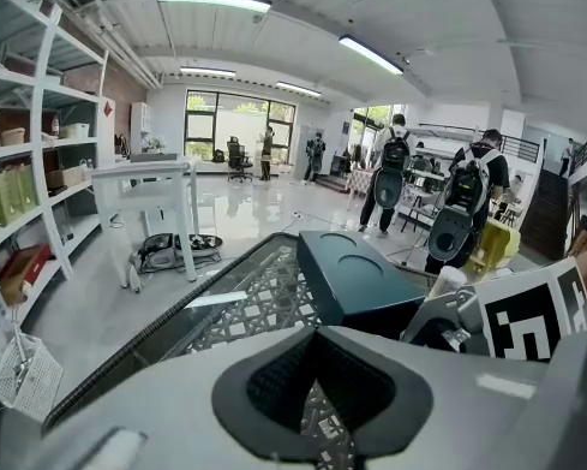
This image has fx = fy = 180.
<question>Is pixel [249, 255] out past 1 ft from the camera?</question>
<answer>Yep.</answer>
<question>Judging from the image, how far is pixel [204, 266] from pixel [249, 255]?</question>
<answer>3.7 ft.</answer>
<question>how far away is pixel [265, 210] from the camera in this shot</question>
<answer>8.7 ft.</answer>
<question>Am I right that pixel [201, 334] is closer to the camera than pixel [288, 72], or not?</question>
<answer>Yep.</answer>
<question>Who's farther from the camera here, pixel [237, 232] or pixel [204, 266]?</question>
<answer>Pixel [237, 232].</answer>
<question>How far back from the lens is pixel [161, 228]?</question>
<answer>6.1 ft.</answer>
